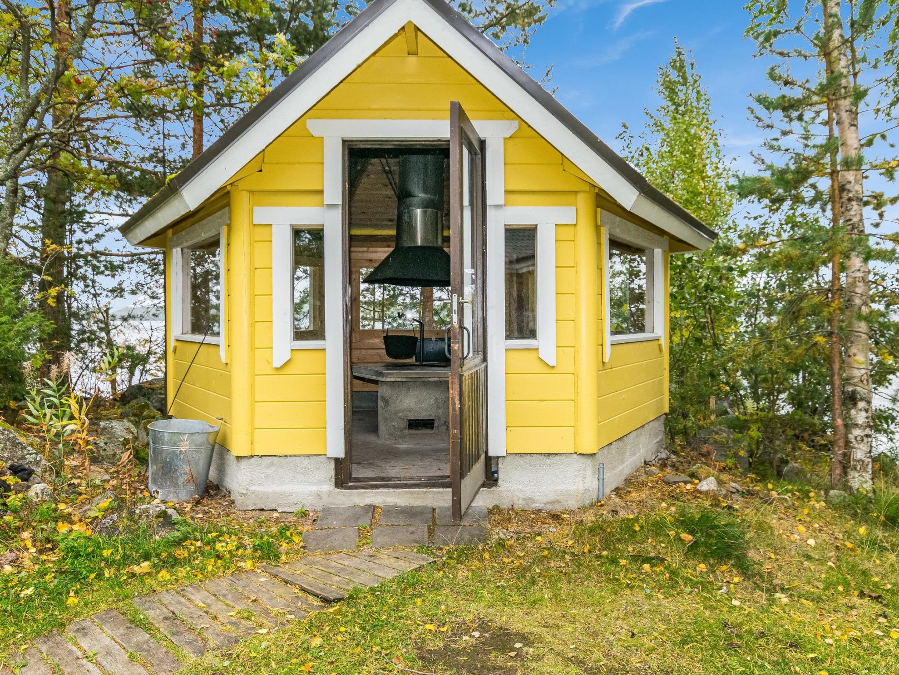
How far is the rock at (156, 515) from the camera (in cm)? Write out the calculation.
Endpoints: (134, 513), (178, 513)
Real size ≈ 27.3 cm
Apparent size = 178 − 134 = 44 px
Focal length ≈ 640 px
Depth = focal length × real size / apparent size = 640 × 27.3 / 44 = 397.1 cm
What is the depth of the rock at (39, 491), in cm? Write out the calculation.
Endpoints: (26, 491), (52, 491)
Real size ≈ 18.1 cm
Apparent size = 52 − 26 = 26 px
Depth = focal length × real size / apparent size = 640 × 18.1 / 26 = 445.5 cm
